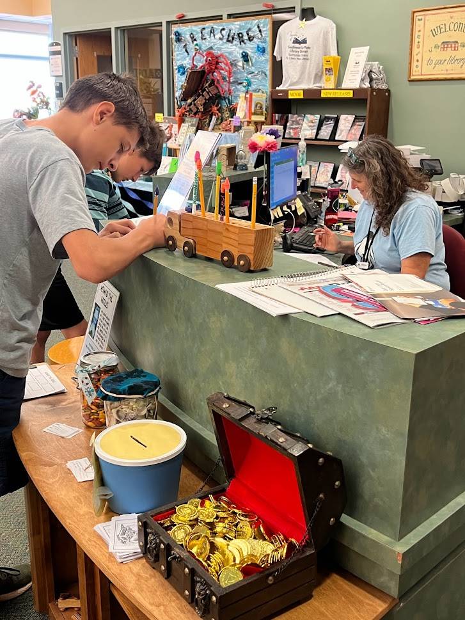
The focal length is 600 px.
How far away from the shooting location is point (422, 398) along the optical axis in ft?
3.33

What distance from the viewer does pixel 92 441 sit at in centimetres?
145

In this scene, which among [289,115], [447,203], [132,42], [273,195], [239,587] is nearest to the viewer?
[239,587]

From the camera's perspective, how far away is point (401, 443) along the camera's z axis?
1.02m

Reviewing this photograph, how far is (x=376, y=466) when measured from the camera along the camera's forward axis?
107 centimetres

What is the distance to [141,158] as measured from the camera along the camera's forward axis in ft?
8.59

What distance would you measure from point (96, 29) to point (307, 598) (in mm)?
8310

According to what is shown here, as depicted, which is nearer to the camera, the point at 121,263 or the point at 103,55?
the point at 121,263

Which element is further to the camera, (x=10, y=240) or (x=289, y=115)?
(x=289, y=115)

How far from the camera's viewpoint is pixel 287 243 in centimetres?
343

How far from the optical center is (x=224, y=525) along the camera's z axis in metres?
1.15

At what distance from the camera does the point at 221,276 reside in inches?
57.2

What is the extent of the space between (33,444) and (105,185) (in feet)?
6.04

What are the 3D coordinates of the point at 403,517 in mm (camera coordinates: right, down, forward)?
(301, 365, 1059)

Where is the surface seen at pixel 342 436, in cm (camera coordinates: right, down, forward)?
(20, 23, 112)

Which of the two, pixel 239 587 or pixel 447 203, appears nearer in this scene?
pixel 239 587

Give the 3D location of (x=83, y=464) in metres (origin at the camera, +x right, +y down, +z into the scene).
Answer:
(-0.37, 0.38, 1.49)

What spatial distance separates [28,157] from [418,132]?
15.4ft

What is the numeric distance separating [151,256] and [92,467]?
1.88 feet

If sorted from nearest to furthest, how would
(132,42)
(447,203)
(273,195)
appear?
(273,195), (447,203), (132,42)

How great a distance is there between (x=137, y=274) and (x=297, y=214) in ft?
7.74

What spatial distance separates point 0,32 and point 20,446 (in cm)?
1240

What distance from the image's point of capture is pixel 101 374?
63.5 inches
